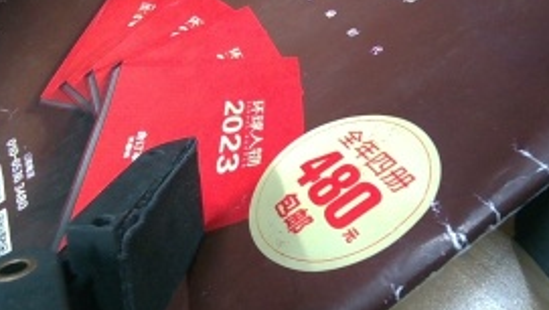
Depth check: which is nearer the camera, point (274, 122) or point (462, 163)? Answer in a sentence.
Of point (274, 122) and point (462, 163), the one in front from the camera's view is point (462, 163).
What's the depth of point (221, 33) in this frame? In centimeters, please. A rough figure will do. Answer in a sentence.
In camera coordinates, point (221, 33) has a depth of 14cm.
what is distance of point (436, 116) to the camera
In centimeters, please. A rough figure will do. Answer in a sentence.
The camera is separated from point (436, 116) by 9cm.
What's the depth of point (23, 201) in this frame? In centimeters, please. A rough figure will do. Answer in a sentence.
From where the picture was taken, point (23, 201) is about 12cm away.
